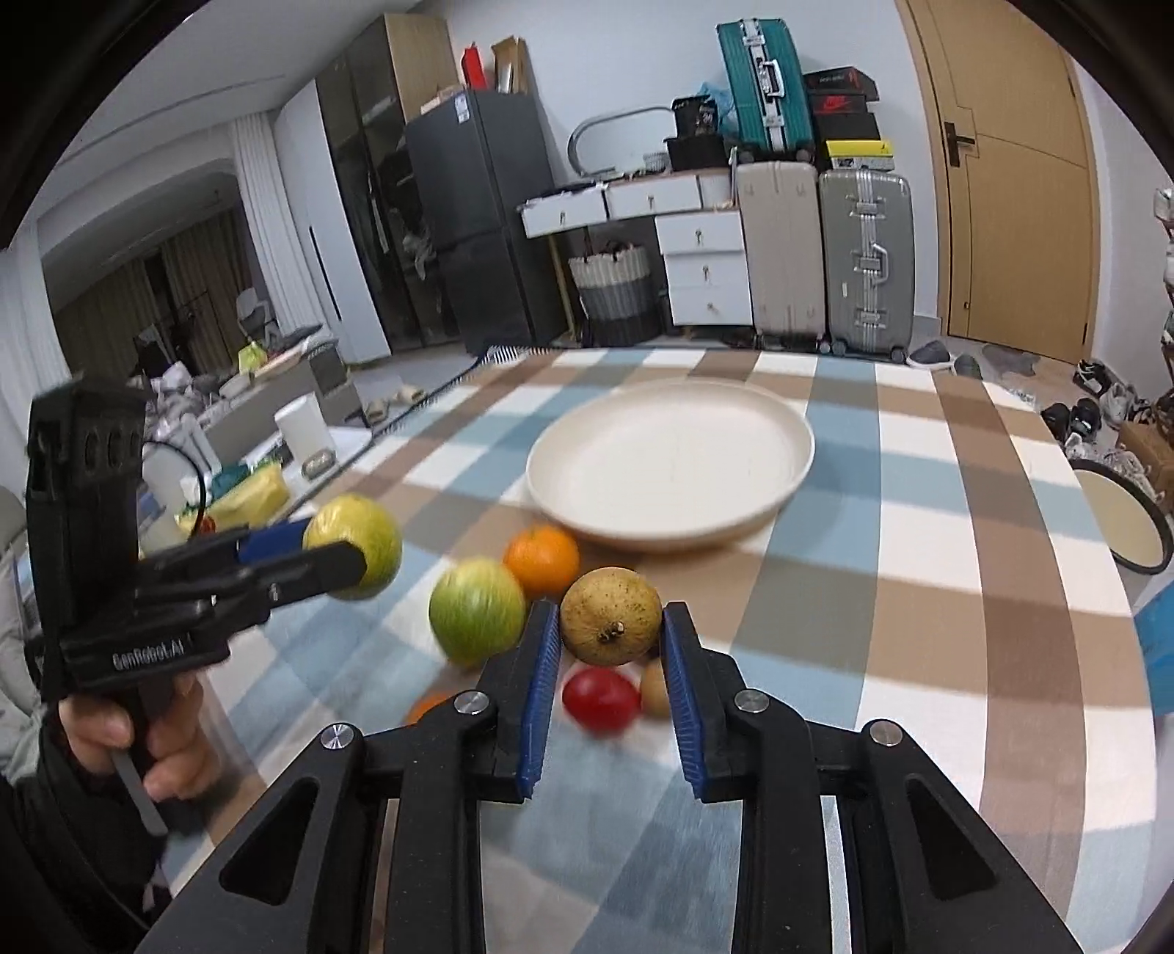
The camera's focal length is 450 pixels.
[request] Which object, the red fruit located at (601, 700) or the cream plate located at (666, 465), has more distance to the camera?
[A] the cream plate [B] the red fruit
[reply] [A]
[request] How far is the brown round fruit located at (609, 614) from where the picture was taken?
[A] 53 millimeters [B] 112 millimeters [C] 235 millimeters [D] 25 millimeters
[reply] [B]
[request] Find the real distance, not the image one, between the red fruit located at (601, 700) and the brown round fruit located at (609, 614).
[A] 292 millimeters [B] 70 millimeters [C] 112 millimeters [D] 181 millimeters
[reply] [B]
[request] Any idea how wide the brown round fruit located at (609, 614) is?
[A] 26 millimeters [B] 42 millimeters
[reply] [A]
